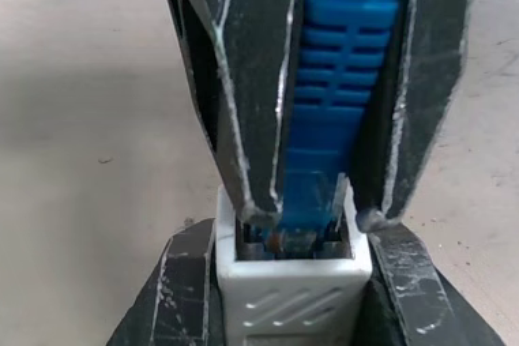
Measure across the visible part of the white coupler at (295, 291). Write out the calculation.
True span ~ 1.9 cm
Edge pixels: (222, 293), (362, 291)
Span in pixels = sqrt((362 - 222)**2 + (293 - 291)**2) = 140 px
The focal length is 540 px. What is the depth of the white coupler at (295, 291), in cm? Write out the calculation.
Distance = focal length * true span / span in pixels = 540 * 1.9 / 140 = 7.3 cm
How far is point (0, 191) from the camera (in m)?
0.116
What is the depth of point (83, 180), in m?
0.119
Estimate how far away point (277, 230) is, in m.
0.075
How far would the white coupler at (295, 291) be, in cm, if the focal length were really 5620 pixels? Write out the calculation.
Distance = focal length * true span / span in pixels = 5620 * 1.9 / 140 = 76.3 cm
